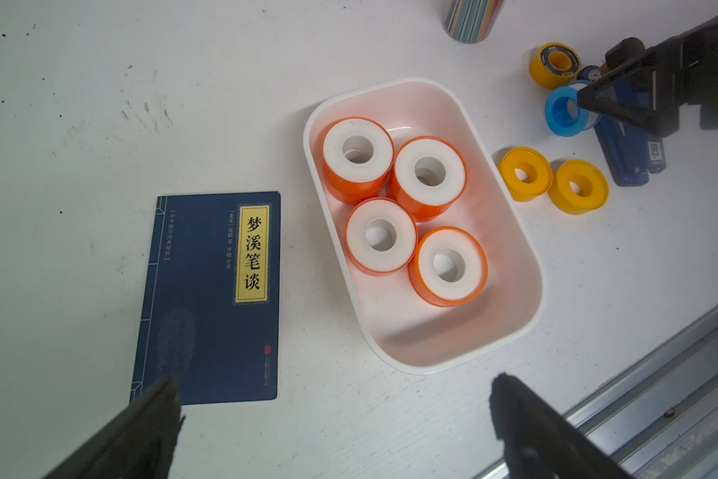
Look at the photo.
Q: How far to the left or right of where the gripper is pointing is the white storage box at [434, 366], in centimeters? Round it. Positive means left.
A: -7
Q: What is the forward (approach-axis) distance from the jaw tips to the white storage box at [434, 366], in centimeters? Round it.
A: 10
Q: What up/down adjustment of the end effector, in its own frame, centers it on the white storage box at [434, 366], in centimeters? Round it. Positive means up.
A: -11
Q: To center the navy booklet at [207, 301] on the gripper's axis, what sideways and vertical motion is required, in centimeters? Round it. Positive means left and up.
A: 13, -11
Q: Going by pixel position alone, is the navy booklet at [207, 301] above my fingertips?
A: yes
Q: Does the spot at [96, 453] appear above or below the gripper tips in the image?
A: below
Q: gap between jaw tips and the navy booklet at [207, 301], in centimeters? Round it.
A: 24
